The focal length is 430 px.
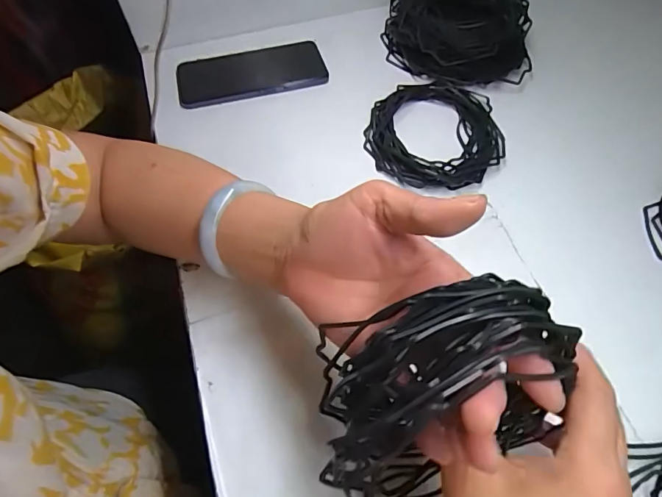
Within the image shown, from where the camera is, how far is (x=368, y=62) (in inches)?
20.43

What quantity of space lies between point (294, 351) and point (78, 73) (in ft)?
2.282

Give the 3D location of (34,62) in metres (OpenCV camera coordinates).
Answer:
(-0.485, -0.304, 0.704)

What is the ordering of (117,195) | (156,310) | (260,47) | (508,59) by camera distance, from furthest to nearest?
(156,310) → (260,47) → (508,59) → (117,195)

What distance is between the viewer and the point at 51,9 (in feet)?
2.181

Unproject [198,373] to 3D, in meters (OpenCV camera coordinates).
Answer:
(-0.097, 0.091, 0.313)

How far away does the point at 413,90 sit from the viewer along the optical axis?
467mm

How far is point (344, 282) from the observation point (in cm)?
22.8

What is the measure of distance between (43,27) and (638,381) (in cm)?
90.7

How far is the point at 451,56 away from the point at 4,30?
66.9 centimetres

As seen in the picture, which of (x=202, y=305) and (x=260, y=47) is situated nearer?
(x=202, y=305)

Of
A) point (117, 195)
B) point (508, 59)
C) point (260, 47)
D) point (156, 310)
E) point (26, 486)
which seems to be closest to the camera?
point (26, 486)

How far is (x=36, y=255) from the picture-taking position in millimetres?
633

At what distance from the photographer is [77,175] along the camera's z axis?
314mm

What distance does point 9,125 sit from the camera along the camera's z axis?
0.907 ft

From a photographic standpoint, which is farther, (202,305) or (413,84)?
(413,84)

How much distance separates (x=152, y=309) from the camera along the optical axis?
2.393ft

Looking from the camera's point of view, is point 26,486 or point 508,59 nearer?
point 26,486

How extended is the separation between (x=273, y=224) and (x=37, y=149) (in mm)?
165

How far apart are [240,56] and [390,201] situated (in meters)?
0.385

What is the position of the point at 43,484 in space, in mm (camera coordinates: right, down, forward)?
(-178, 147, 267)

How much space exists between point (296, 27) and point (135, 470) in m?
0.532

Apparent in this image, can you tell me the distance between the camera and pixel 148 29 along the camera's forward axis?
1.588 ft
